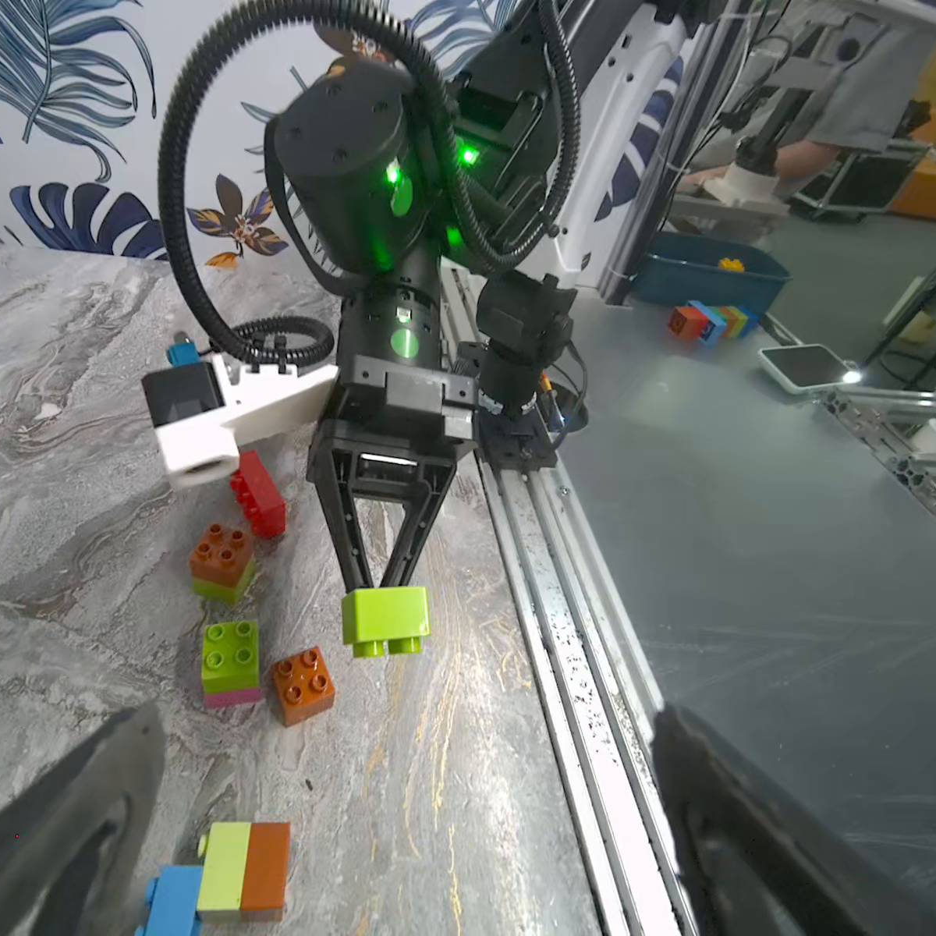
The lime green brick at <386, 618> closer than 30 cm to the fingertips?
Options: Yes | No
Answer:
Yes
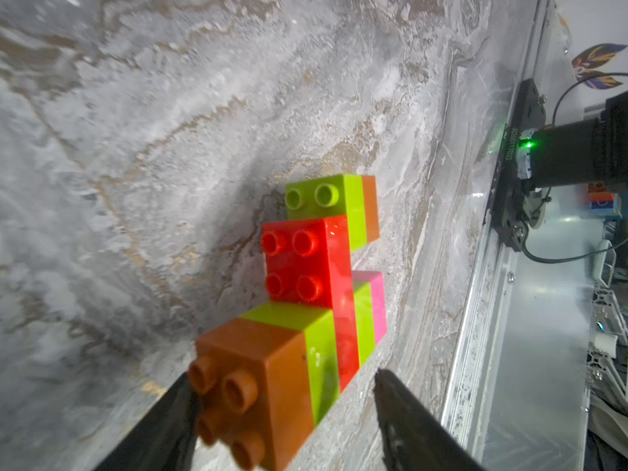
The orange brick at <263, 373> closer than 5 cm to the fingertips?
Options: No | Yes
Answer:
Yes
